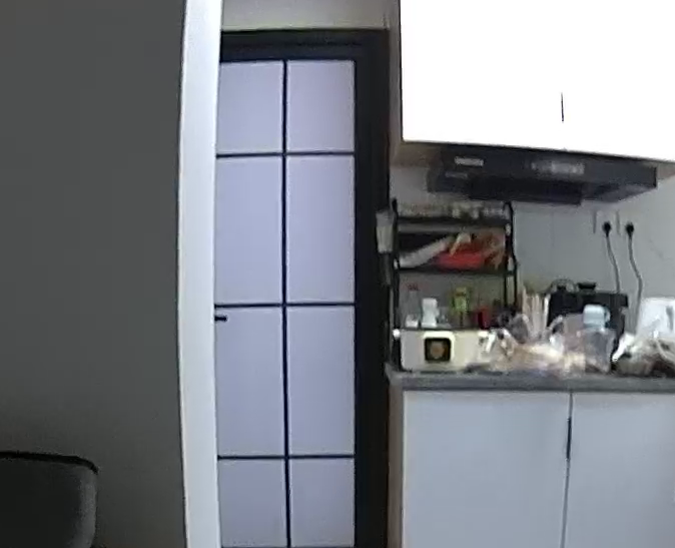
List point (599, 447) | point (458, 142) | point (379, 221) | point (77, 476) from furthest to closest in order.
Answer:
point (379, 221) > point (458, 142) > point (599, 447) > point (77, 476)

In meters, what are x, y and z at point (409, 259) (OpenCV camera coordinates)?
(0.236, -0.049, 2.461)

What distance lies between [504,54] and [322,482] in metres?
1.579

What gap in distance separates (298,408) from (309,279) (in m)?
0.455

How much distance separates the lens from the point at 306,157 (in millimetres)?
2618

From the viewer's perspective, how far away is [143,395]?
0.809m

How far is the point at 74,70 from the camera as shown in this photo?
0.824 m

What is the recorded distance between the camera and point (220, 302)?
2.585 meters

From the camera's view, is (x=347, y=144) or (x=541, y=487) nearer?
(x=541, y=487)

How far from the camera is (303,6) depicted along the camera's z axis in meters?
2.613

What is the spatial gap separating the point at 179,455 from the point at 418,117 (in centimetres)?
158.9

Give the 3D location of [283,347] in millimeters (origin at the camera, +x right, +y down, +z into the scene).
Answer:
(-187, 254, 2578)

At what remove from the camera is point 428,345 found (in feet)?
6.871

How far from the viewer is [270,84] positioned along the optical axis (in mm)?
2633

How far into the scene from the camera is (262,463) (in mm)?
2563

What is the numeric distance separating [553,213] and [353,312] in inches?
31.11

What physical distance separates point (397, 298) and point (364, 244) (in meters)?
0.239

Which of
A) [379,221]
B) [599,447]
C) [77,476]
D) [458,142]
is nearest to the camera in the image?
[77,476]

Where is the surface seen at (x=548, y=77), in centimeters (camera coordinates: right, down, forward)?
(63.5, -63.1, 218.6)

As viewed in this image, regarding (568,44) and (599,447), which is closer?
(599,447)

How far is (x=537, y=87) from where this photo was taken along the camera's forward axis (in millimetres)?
2186

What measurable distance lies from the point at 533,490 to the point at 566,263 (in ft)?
2.880

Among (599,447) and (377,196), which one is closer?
(599,447)
